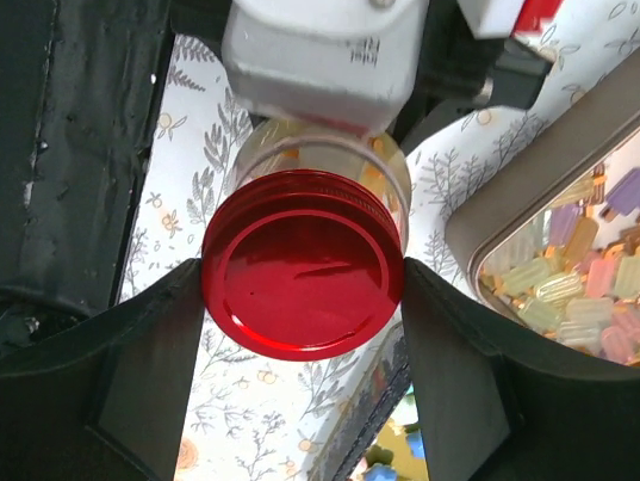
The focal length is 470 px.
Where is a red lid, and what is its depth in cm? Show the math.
Position in the image: (304, 260)
Edges: (203, 264), (403, 264)
Span in the image = 403 - 203 = 200 px
True span ≈ 5.9 cm
Depth = focal length * true span / span in the image = 470 * 5.9 / 200 = 13.9 cm
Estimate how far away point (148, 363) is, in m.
0.093
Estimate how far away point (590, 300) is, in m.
0.289
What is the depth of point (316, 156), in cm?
15.6
